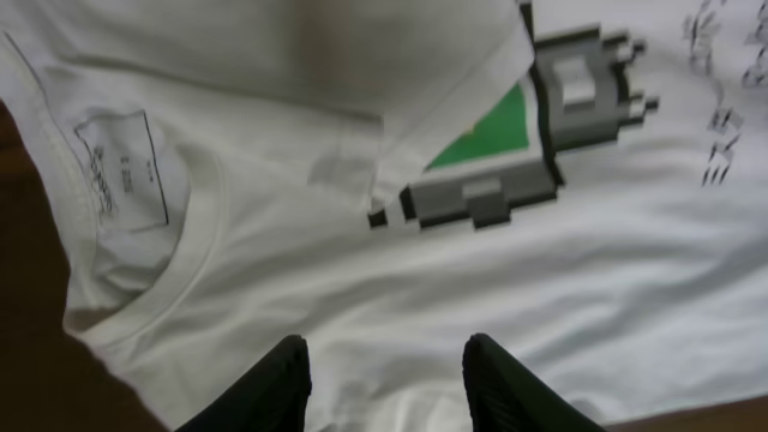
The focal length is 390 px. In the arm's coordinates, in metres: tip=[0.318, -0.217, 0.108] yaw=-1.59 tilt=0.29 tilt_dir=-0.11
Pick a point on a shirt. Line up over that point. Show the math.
Shirt: at (359, 276)
Going straight down, the gripper lands at: (378, 248)
Gap right in the picture ≈ -0.010 m
Gap up in the picture ≈ -0.014 m
Picture right, in the arm's axes = (cos(yaw), sin(yaw)) = (cos(-1.59), sin(-1.59)) = (-0.019, -1.000)
Picture up, in the arm's axes = (-sin(yaw), cos(yaw)) = (1.000, -0.019)
Move = gap right × picture right + gap up × picture up = -0.010 × (-0.019, -1.000) + (-0.014) × (1.000, -0.019) = (-0.014, 0.010) m
Goal = tip + move = (0.318, -0.217) + (-0.014, 0.010) = (0.304, -0.207) m
Distance to move = √((-0.014)² + 0.010²) = 0.017 m
Lined up before moving (within 0.02 m)? 0.017 < 0.02, so yes
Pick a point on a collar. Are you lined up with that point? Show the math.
Collar: at (180, 259)
Going straight down, the gripper lands at: (378, 248)
Gap right in the picture ≈ -0.101 m
Gap up in the picture ≈ -0.006 m
Picture right, in the arm's axes = (cos(yaw), sin(yaw)) = (cos(-1.59), sin(-1.59)) = (-0.019, -1.000)
Picture up, in the arm's axes = (-sin(yaw), cos(yaw)) = (1.000, -0.019)
Move = gap right × picture right + gap up × picture up = -0.101 × (-0.019, -1.000) + (-0.006) × (1.000, -0.019) = (-0.004, 0.101) m
Goal = tip + move = (0.318, -0.217) + (-0.004, 0.101) = (0.314, -0.116) m
Distance to move = √((-0.004)² + 0.101²) = 0.101 m
Lined up (within 0.02 m)? 0.101 ≥ 0.02, so no
